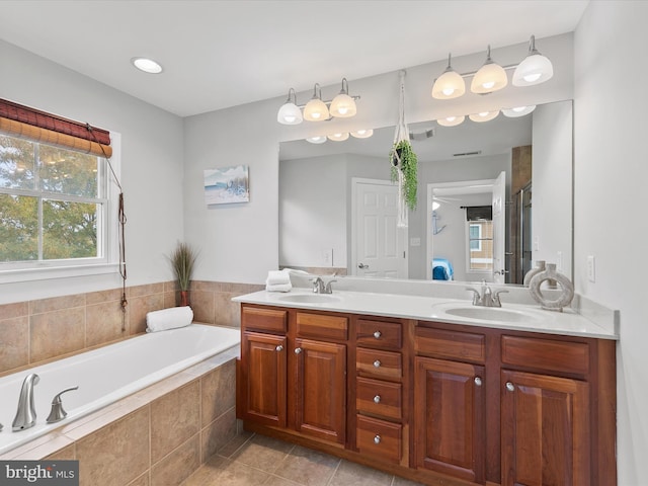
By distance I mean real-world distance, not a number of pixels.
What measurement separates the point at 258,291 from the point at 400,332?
138cm

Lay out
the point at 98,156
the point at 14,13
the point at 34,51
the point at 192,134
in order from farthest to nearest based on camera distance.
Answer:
the point at 192,134 > the point at 98,156 > the point at 34,51 > the point at 14,13

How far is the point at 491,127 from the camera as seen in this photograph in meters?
1.95

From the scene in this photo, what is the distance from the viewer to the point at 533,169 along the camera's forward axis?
187 centimetres

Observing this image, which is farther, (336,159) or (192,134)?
(192,134)

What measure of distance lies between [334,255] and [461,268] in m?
0.90

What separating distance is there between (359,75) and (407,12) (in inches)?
25.1

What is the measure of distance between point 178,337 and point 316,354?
1425 millimetres

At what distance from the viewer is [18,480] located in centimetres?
117

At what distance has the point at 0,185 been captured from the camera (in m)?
1.86

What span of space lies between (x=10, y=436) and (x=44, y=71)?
6.87 ft

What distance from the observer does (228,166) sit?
2.75 metres

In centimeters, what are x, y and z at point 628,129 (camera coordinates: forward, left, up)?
(120, -118, 44)

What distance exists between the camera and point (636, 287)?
1123 mm

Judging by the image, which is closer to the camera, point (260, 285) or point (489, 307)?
point (489, 307)

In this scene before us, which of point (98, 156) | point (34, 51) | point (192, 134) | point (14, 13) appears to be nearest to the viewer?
point (14, 13)

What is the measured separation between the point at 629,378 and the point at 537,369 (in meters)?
0.30

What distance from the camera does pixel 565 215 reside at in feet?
5.79

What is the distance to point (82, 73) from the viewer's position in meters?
2.17

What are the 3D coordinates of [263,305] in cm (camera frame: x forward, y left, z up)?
(202, 40, -41)

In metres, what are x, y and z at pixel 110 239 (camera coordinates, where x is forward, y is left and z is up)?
(2.41, 1.67, 0.03)

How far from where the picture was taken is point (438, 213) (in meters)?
2.09
